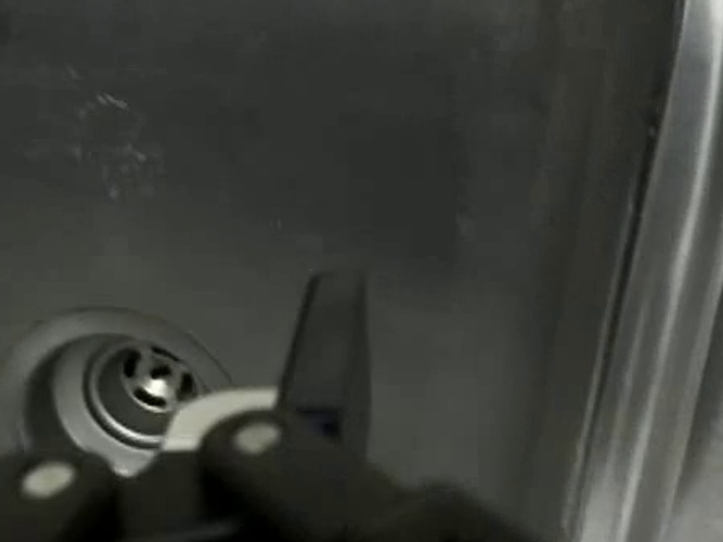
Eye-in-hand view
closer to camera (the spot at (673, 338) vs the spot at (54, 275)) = spot at (673, 338)
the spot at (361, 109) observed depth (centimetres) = 44.3
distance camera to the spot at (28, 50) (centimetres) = 45.4
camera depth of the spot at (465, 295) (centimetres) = 46.6
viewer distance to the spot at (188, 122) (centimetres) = 45.6
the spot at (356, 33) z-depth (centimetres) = 43.1
